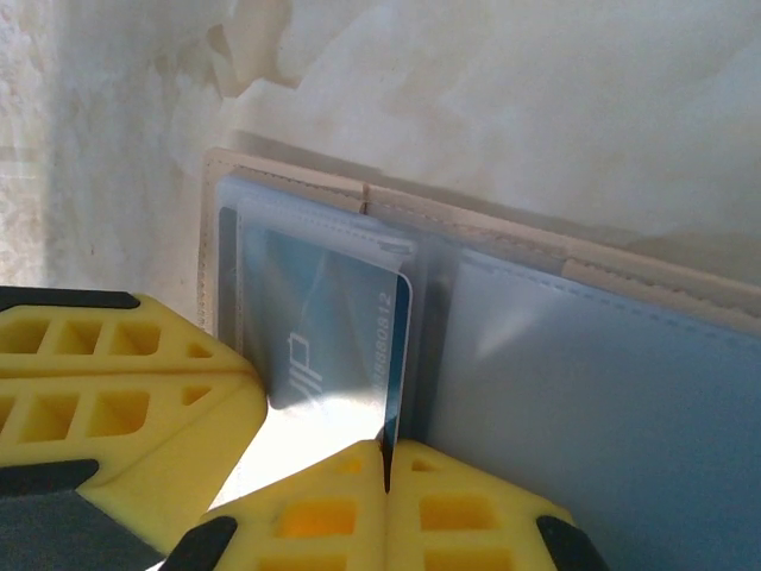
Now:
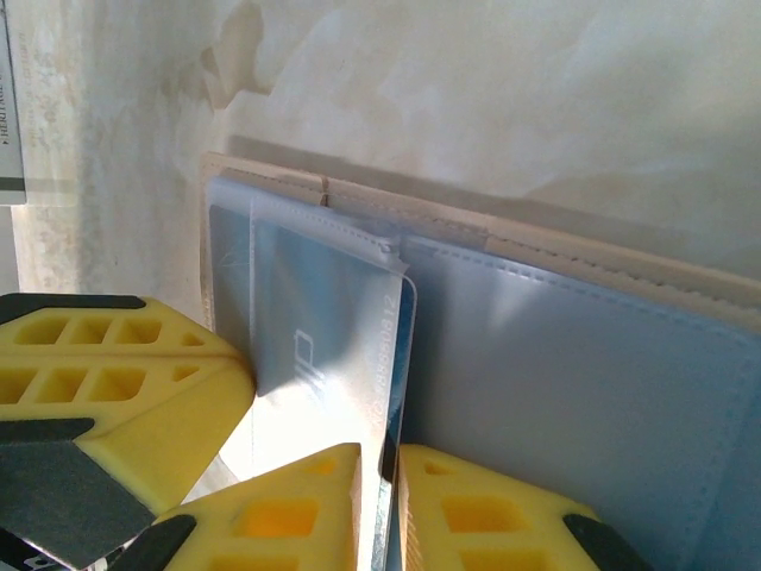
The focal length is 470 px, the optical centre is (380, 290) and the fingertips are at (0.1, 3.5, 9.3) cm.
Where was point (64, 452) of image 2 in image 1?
[64, 503]
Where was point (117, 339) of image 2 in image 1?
[110, 349]
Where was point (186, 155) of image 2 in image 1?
[185, 144]
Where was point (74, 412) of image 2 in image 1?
[71, 452]
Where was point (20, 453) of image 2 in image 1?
[7, 509]
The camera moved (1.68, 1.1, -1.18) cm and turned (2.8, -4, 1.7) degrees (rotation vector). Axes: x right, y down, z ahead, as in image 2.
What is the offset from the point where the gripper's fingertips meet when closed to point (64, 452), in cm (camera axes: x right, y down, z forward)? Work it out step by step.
Same point in image 1: (64, 503)
Lens distortion: small
Without the rotation = (64, 503) rotated by (-2.8, 4, -1.7) degrees = (109, 530)
Parallax in y = 530 - 452 = 78 px
Pixels from centre = 530 - 290 = 240 px
Depth = (focal length × move down - pixels from centre × move ahead) / parallax = (470 × 1.1 - 240 × (-1.18)) / 78 = (517 - (-283.2)) / 78 = 800.2 / 78 = 10.3 cm
Right of the camera = (x - centre x) × depth / focal length = (64 - 380) × 10.3 / 470 = -6.9 cm
Down from the camera = (y - centre y) × depth / focal length = (452 - 290) × 10.3 / 470 = 3.6 cm
Offset = (right, down, depth) - fingertips = (-6.9, 3.6, 10.3) - (0.1, 3.5, 9.3) = (-7.0, 0.1, 1.0) cm
Between the fingers? no
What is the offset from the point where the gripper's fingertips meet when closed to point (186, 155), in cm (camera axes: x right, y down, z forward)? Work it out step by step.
Same point in image 1: (185, 144)
Lens distortion: small
Without the rotation = (185, 144) rotated by (-2.8, 4, -1.7) degrees = (221, 177)
Parallax in x = 221 - 186 = 35 px
Pixels from centre = 221 - 380 = -159 px
Depth = (focal length × move right - pixels from centre × move ahead) / parallax = (470 × 1.68 - (-159) × (-1.18)) / 35 = (789.6 - 187.62) / 35 = 601.98 / 35 = 17.2 cm
Right of the camera = (x - centre x) × depth / focal length = (186 - 380) × 17.2 / 470 = -7.1 cm
Down from the camera = (y - centre y) × depth / focal length = (155 - 290) × 17.2 / 470 = -4.9 cm
Offset = (right, down, depth) - fingertips = (-7.1, -4.9, 17.2) - (0.1, 3.5, 9.3) = (-7.2, -8.4, 7.9) cm
Between the fingers? no
